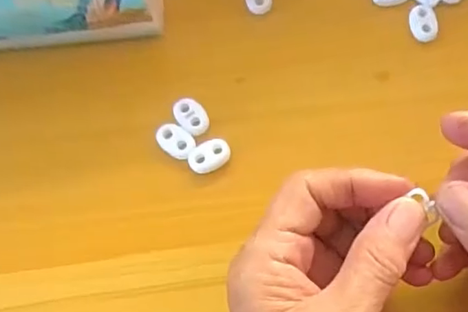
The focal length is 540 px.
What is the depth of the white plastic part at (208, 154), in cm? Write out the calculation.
Endpoints: (189, 166), (229, 146)
Physical size ≈ 2.4 cm
Apparent size = √((229 − 189)² + (166 − 146)²) = 45 px
Distance from the camera = focal length × physical size / apparent size = 540 × 2.4 / 45 = 28.8 cm
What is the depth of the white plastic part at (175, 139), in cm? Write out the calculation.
Endpoints: (157, 128), (191, 151)
Physical size ≈ 2.2 cm
Apparent size = √((191 − 157)² + (151 − 128)²) = 41 px
Distance from the camera = focal length × physical size / apparent size = 540 × 2.2 / 41 = 29.0 cm
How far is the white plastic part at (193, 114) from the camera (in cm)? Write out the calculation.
Endpoints: (176, 101), (206, 132)
Physical size ≈ 2.3 cm
Apparent size = √((206 − 176)² + (132 − 101)²) = 43 px
Distance from the camera = focal length × physical size / apparent size = 540 × 2.3 / 43 = 28.9 cm
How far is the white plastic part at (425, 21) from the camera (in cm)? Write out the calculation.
Endpoints: (422, 4), (422, 43)
Physical size ≈ 2.2 cm
Apparent size = 43 − 4 = 39 px
Distance from the camera = focal length × physical size / apparent size = 540 × 2.2 / 39 = 30.5 cm
